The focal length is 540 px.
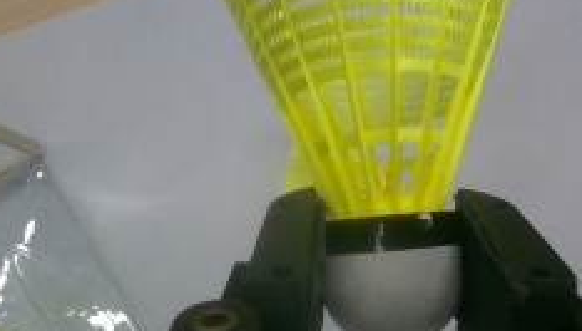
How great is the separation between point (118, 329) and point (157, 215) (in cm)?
7.3

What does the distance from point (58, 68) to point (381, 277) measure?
1.125 ft

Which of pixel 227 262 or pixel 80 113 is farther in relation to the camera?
pixel 80 113

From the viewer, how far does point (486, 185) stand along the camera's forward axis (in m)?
0.40

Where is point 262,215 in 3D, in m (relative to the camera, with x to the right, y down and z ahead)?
(-0.018, 0.033, 0.358)

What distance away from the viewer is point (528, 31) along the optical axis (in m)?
0.48

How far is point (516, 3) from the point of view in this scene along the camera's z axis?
1.600 ft

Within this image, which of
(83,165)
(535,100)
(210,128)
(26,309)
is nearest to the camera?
(26,309)

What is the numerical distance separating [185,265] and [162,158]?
7.4 centimetres

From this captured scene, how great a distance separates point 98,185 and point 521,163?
1.022ft

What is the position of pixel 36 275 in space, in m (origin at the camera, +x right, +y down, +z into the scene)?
(-0.145, 0.063, 0.316)

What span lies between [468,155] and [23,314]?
12.53 inches

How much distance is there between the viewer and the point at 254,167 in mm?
372

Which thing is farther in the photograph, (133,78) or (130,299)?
(133,78)

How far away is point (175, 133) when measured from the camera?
1.217 ft

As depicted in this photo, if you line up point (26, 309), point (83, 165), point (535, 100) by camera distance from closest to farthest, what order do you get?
point (26, 309) → point (83, 165) → point (535, 100)

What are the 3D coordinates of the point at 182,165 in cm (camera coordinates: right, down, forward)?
(-7.0, 0.1, 36.2)

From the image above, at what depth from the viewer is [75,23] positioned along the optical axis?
39.2cm

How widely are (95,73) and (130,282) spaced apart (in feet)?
0.48

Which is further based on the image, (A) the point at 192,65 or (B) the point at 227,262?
(A) the point at 192,65

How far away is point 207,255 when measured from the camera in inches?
13.40

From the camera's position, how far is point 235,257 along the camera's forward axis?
343 mm

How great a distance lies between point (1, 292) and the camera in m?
0.31
